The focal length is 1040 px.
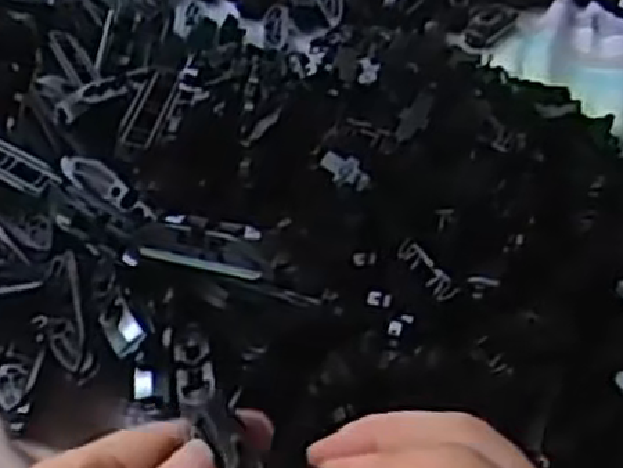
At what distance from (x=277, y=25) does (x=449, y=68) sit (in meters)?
0.305

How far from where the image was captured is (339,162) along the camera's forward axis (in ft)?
1.551

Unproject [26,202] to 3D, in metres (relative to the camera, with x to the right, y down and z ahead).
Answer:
(-0.150, -0.016, 0.540)

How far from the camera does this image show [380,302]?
0.437m

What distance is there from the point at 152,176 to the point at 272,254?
3.02 inches

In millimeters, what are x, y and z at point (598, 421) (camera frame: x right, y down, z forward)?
(124, 81, 455)

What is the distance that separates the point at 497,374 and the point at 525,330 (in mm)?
28

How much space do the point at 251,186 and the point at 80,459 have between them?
7.27 inches

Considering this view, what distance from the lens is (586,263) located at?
1.583 feet

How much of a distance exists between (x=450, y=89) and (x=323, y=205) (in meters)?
0.084

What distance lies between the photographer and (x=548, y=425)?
441 mm

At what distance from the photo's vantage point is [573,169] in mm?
494

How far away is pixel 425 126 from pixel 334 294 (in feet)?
0.335

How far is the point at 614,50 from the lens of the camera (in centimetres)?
84.7

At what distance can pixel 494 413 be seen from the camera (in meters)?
0.434

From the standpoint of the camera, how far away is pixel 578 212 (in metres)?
0.486

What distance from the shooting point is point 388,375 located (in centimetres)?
42.0

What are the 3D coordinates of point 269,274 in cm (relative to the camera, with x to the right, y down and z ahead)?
(-1.8, 1.7, 42.8)
